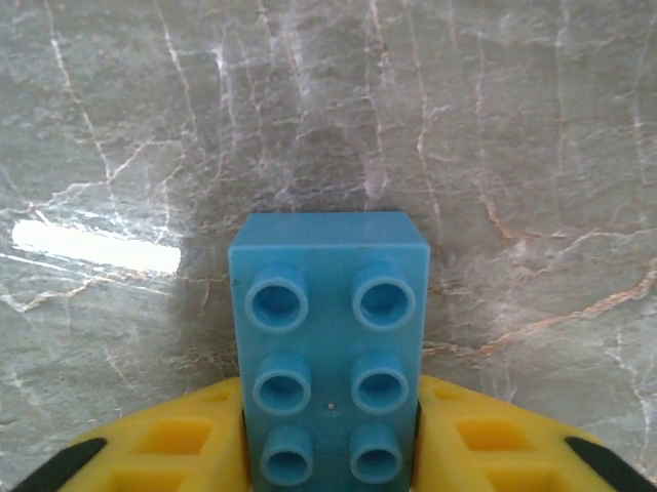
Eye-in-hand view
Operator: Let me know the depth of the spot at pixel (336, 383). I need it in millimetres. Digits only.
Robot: 70
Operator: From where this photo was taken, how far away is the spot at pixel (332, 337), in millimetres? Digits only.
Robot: 68
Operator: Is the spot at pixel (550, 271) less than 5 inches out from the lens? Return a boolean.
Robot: True
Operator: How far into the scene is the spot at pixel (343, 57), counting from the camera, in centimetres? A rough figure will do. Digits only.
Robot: 7
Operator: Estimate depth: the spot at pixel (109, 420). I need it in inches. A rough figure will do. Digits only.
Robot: 4
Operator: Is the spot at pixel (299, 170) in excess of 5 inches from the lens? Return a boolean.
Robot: False
